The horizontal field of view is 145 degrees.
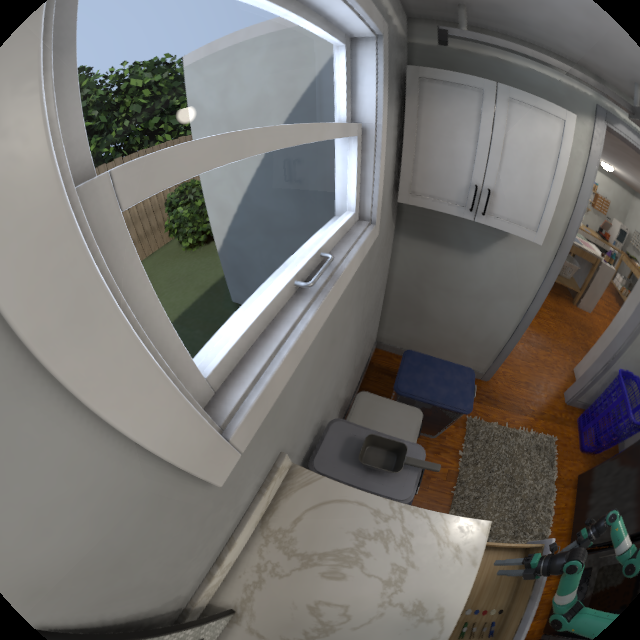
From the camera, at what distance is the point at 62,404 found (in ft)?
0.333

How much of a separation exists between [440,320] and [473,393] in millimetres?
596

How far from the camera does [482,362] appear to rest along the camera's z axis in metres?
1.681

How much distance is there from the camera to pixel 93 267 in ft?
0.334

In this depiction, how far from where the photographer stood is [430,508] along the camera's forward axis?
114.5 cm

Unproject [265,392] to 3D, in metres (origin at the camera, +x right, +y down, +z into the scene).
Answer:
(-0.082, 0.109, 0.363)

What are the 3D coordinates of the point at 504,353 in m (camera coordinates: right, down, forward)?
(1.360, 0.247, 1.514)

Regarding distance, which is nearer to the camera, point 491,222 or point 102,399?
point 102,399

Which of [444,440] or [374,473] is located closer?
[374,473]

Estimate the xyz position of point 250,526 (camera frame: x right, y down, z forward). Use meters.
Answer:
(-0.167, 0.495, 0.450)

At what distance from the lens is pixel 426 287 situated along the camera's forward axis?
151.7cm

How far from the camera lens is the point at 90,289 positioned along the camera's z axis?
0.103 metres

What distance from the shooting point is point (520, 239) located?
40.32 inches

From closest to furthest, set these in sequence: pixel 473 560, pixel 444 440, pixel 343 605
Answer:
1. pixel 343 605
2. pixel 473 560
3. pixel 444 440

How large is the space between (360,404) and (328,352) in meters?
0.637

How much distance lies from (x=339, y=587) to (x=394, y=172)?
56.87 inches

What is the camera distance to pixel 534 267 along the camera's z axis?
1.067 m

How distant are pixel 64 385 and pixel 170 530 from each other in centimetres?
28.4

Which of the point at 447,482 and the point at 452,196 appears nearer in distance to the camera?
the point at 452,196

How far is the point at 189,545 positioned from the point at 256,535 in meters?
0.285

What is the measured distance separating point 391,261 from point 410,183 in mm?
640

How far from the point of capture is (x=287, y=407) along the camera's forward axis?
525 mm

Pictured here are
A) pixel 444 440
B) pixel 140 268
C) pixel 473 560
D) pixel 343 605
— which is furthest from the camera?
pixel 444 440
